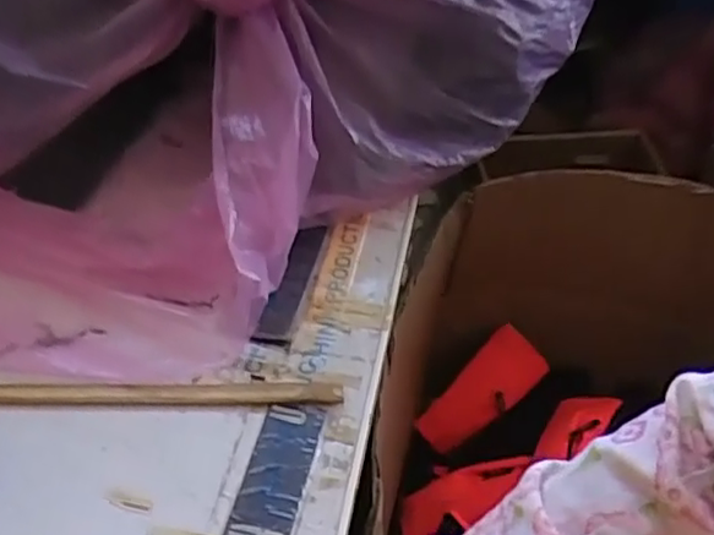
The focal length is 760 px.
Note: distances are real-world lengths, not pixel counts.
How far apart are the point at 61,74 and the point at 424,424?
84.7cm

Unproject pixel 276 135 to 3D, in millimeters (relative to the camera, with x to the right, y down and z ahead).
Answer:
(-60, -98, 560)

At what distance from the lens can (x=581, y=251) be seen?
3.697 feet

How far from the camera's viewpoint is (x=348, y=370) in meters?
0.535

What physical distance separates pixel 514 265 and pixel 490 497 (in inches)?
13.25

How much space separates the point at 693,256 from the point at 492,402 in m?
0.370

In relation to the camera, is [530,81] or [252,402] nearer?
[252,402]

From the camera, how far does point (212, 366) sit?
1.724 feet

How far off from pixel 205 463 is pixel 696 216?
2.815ft

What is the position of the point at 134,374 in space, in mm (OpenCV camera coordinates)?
(-156, 75, 521)

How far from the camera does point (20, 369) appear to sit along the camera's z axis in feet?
1.714

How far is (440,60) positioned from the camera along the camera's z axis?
611 mm

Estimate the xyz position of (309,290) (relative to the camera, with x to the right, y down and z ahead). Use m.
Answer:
(-0.037, 0.018, 0.577)

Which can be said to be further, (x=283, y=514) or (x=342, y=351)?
(x=342, y=351)

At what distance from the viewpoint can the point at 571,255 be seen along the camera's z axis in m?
1.131

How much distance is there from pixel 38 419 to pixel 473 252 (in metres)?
0.730

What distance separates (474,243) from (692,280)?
13.69 inches

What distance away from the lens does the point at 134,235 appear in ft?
1.903

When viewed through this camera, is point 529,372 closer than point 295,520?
No

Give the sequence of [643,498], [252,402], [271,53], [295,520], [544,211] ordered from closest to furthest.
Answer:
[643,498], [295,520], [252,402], [271,53], [544,211]

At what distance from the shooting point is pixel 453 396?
1226 millimetres

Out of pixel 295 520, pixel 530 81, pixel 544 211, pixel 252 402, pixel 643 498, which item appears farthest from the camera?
pixel 544 211

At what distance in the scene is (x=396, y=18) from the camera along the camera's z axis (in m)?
0.596
